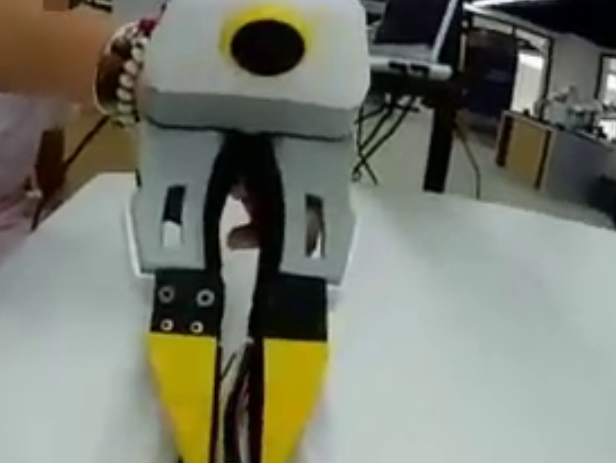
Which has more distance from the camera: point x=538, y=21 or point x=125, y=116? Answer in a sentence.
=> Point x=538, y=21, it's more distant.
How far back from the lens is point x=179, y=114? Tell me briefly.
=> 168 mm, roughly.
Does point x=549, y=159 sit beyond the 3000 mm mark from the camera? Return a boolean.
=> true
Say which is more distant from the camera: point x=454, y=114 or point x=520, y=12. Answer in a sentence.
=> Point x=520, y=12 is farther.
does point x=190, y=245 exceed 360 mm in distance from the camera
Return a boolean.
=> false
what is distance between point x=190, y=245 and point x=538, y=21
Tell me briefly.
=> approx 6909 mm
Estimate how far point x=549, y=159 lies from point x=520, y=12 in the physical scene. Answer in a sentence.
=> It comes to 2429 mm.
